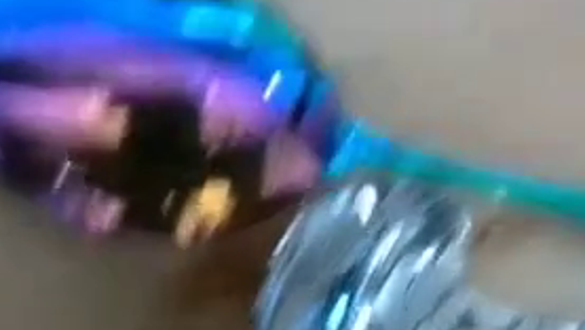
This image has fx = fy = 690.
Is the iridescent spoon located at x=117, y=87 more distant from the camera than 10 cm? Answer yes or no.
no
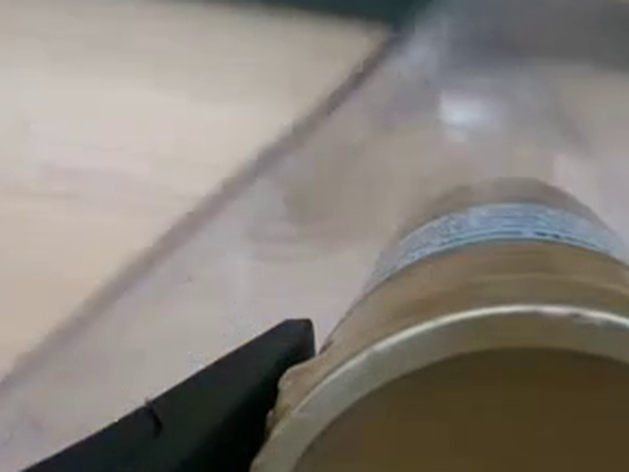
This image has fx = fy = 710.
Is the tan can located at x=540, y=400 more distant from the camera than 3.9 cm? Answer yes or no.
yes
